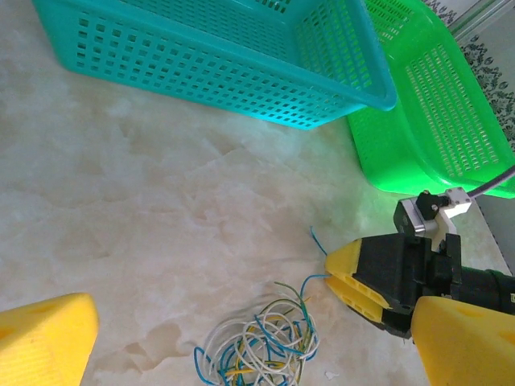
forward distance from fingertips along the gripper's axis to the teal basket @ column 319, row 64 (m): 0.38
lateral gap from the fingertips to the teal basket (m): 0.08 right
